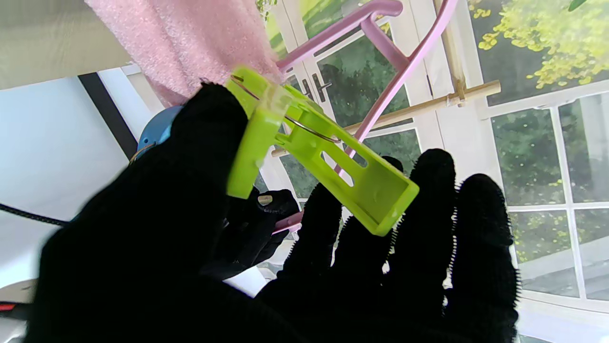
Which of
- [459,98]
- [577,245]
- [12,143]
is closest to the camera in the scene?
[459,98]

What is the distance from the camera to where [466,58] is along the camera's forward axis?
1.476 ft

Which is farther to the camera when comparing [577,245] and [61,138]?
[61,138]

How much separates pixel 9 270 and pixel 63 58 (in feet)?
2.414

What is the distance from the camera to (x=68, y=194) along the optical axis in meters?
0.941

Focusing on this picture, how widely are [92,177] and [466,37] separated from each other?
4.139ft

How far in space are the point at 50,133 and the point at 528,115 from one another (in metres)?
1.348

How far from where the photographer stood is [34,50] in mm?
541

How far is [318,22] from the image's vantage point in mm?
607

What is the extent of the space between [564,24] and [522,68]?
0.236 feet

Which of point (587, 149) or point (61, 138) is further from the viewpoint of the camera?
point (61, 138)

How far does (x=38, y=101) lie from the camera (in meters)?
0.861

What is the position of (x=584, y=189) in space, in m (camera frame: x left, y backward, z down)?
(-0.430, -0.400, 0.027)

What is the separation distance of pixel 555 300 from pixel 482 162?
296mm

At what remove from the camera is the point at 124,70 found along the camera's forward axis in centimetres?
95.1

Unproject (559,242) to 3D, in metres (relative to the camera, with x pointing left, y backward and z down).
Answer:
(-0.432, -0.445, 0.122)

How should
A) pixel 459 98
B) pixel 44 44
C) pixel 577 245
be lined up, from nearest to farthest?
1. pixel 459 98
2. pixel 577 245
3. pixel 44 44

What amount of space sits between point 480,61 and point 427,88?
0.094 m

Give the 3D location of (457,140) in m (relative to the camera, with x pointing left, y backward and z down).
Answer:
(-0.283, -0.502, -0.062)

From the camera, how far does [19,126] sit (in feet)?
2.728

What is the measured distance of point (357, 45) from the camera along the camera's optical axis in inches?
22.60

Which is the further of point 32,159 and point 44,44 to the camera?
point 32,159

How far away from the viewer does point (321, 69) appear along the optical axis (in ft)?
2.160
